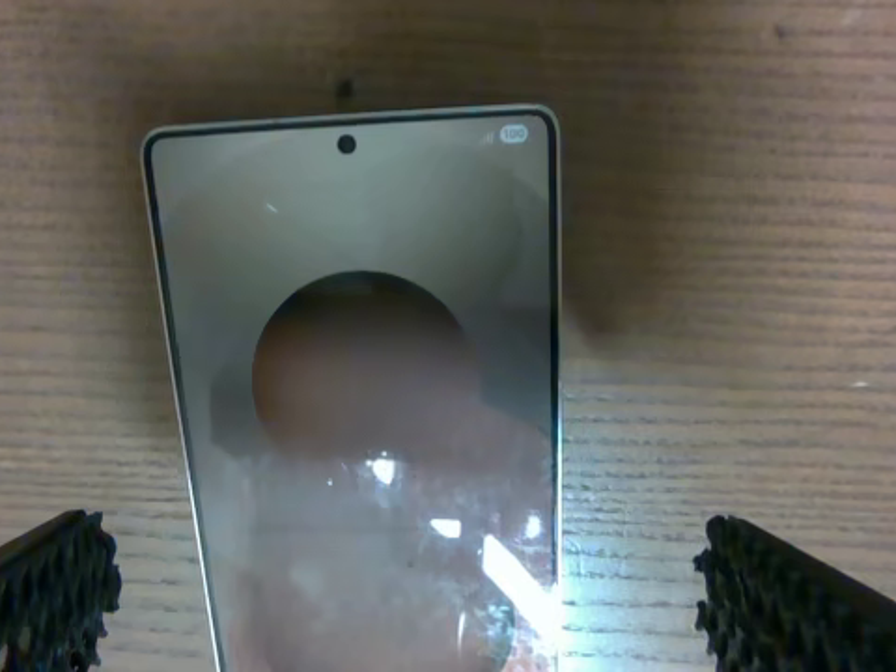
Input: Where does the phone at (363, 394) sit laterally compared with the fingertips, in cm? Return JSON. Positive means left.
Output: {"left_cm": 1.1}
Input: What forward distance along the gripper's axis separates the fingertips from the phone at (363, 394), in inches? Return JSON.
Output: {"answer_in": 1.4}
